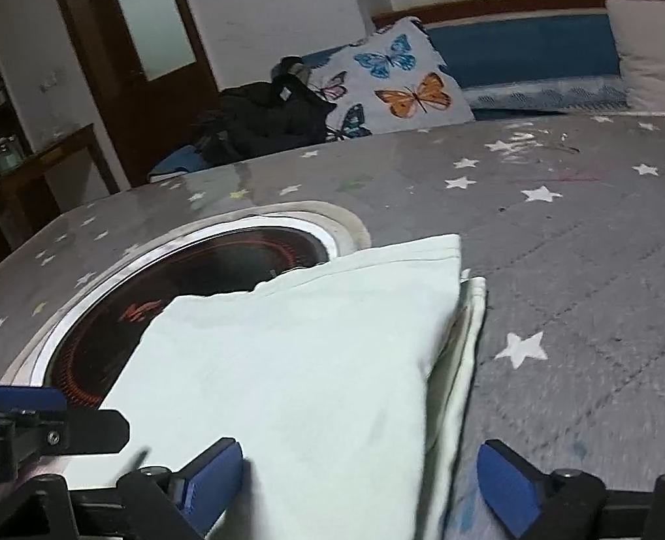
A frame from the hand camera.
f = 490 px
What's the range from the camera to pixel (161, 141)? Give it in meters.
2.733 meters.
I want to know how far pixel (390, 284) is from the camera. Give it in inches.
8.5 inches, roughly.
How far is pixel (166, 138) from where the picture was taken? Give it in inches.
106.6 inches or so.
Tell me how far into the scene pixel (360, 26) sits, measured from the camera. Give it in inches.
Estimated at 73.8 inches.
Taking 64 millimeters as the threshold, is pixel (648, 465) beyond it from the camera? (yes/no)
yes
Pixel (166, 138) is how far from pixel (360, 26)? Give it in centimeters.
It comes to 139.6 centimeters.
